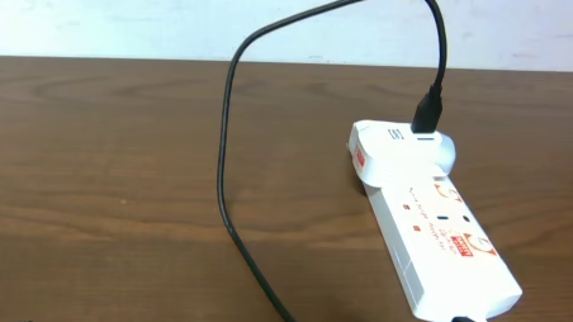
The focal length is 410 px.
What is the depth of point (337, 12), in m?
0.525
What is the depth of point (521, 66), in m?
0.559
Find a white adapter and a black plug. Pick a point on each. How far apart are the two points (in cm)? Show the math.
White adapter: pixel (458, 283), depth ≈ 23.5 cm
Black plug: pixel (430, 107), depth ≈ 29.7 cm
Gap across the image ≈ 11.8 cm
Depth gap = 29.7 - 23.5 = 6.2 cm
Straight-line distance = √(gap across the image² + depth gap²) = √(11.8² + 6.2²) = 13.3 cm
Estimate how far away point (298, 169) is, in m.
0.367
